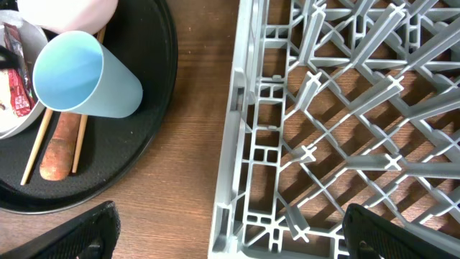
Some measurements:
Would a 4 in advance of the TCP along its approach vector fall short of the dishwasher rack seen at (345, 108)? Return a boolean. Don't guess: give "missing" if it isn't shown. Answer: True
